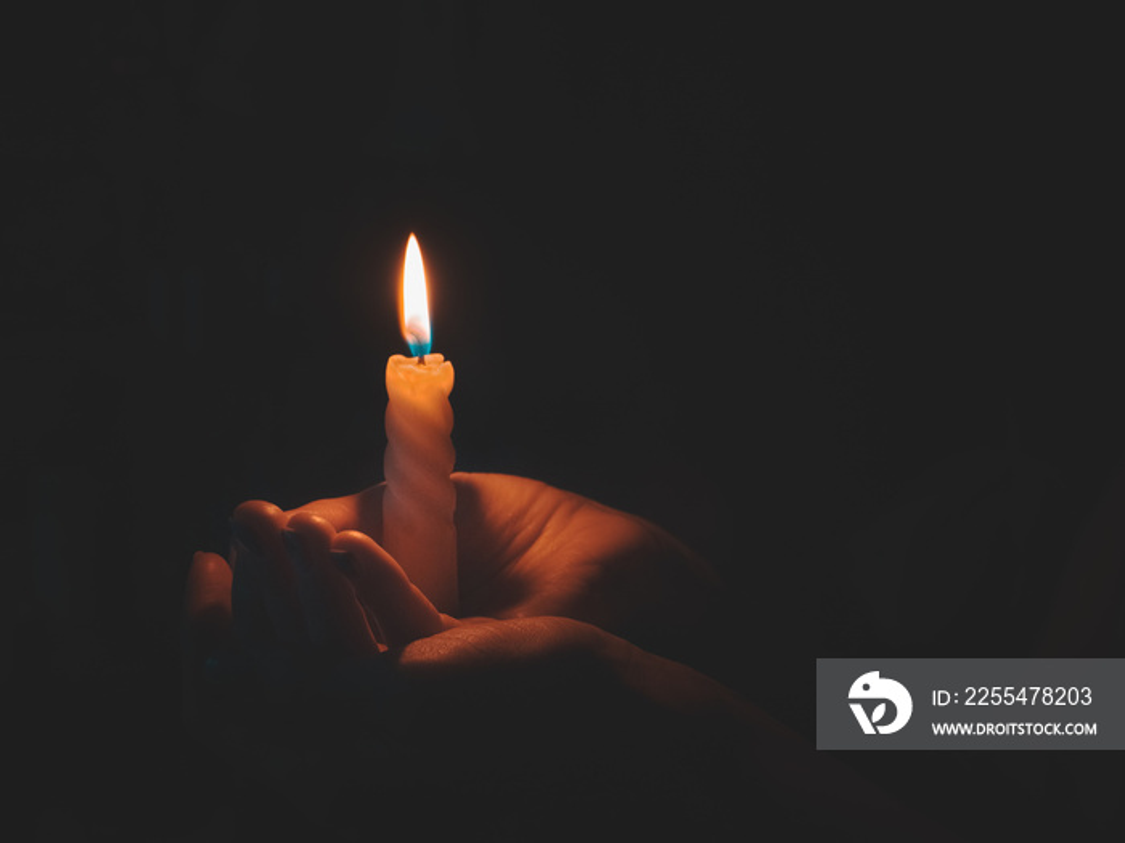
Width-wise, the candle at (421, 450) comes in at 2.0 centimetres.
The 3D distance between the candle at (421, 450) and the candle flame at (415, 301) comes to 4.8 centimetres.
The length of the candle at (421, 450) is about 11.6 centimetres.
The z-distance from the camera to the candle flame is 34.6 centimetres.
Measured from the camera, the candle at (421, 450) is 33.4 centimetres away.
